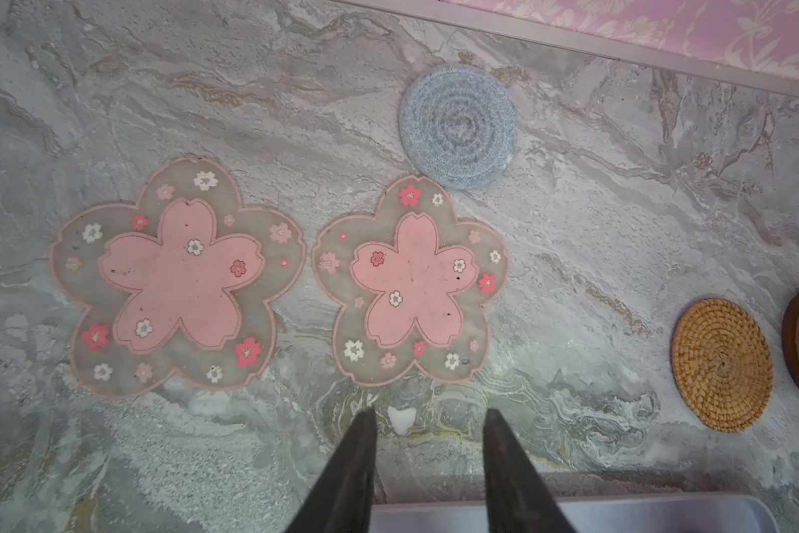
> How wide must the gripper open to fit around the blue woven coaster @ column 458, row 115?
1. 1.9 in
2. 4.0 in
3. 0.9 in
2. 4.0 in
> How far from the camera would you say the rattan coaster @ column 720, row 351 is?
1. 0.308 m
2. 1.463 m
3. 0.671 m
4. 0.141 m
1. 0.308 m
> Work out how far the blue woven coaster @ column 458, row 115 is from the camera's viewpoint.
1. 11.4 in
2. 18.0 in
1. 11.4 in
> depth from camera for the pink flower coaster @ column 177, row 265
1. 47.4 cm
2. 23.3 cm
2. 23.3 cm
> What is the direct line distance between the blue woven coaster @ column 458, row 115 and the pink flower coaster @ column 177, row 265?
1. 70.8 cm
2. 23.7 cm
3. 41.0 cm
2. 23.7 cm
